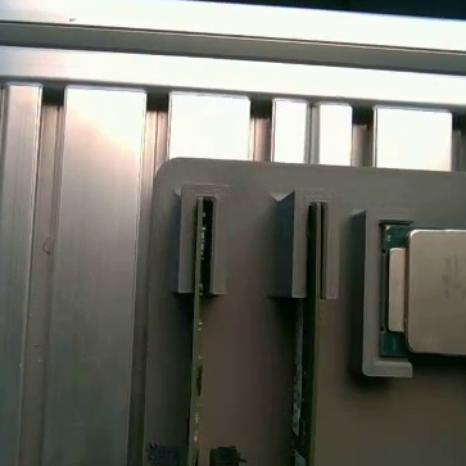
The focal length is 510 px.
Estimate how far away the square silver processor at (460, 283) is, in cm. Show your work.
Actual size ≈ 4.3 cm
Edges: (460, 230), (460, 354)
Size in pixels = 354 − 230 = 124 px
Distance from the camera = focal length × actual size / size in pixels = 510 × 4.3 / 124 = 17.7 cm
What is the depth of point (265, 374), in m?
0.18
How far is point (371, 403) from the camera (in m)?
0.18
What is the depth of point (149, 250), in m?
0.19
